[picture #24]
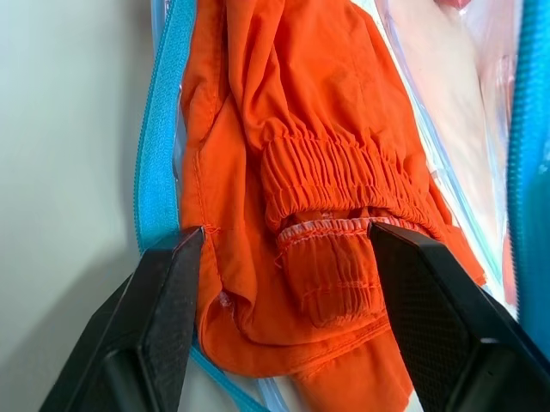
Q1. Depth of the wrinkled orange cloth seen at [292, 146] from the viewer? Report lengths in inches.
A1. 4.7

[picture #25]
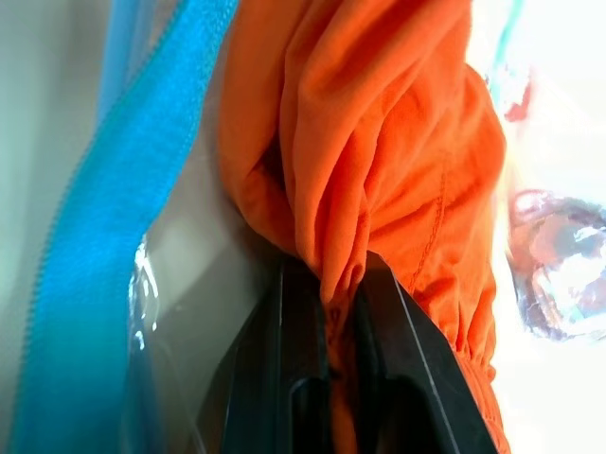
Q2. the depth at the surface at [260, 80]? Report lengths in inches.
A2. 2.7

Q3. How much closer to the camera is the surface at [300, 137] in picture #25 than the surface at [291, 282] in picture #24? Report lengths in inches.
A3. 1.6

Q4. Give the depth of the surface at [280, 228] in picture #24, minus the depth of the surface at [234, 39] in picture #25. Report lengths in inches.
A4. 1.7

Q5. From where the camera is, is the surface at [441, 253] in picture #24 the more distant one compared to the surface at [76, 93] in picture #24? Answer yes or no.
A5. No.

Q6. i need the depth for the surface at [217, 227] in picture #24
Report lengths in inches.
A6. 4.1

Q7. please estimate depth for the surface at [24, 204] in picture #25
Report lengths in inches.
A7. 2.5

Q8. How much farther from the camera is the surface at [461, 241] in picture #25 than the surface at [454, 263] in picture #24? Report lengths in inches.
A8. 1.9

